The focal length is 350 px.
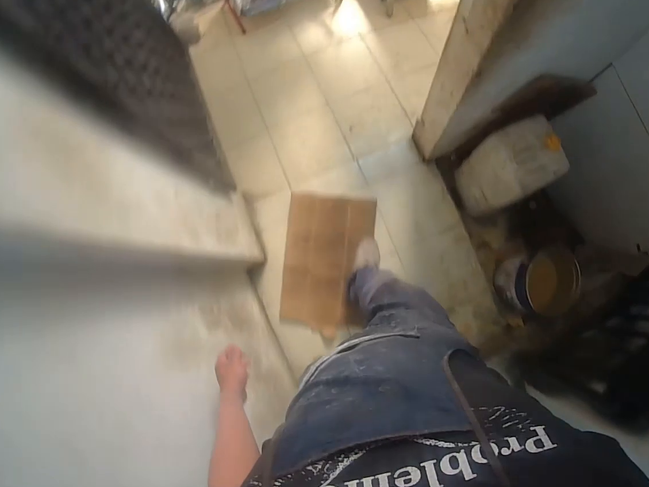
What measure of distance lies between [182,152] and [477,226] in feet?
4.250

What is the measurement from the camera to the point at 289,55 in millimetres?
1750

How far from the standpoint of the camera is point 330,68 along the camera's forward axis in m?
1.710

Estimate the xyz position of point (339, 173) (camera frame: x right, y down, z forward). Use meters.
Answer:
(0.067, -0.319, 1.605)

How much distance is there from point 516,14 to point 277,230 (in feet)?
4.283

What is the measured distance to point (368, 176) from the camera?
157.8 centimetres

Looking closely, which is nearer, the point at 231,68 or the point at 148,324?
the point at 148,324

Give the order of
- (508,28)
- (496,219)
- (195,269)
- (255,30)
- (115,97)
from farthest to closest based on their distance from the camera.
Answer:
(255,30) → (496,219) → (195,269) → (115,97) → (508,28)

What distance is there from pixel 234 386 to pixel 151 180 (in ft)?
1.675

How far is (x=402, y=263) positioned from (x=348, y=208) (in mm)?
342

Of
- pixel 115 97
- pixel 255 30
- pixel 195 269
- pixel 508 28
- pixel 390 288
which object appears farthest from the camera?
pixel 255 30

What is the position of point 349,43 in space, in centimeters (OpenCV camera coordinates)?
(13.1, -108.2, 169.7)

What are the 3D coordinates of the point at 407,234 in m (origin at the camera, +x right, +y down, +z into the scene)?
(0.367, -0.038, 1.546)

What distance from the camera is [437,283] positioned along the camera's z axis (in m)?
1.534

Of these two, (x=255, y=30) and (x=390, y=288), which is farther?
(x=255, y=30)

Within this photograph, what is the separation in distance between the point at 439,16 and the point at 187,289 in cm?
194.6

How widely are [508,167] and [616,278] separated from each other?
1032 millimetres

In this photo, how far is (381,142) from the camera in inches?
63.21

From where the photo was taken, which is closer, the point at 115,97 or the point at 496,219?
the point at 115,97

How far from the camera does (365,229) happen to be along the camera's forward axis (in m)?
1.561

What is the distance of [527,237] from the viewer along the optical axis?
179.1 centimetres

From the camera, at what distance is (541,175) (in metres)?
1.002

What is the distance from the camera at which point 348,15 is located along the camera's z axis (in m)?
1.692
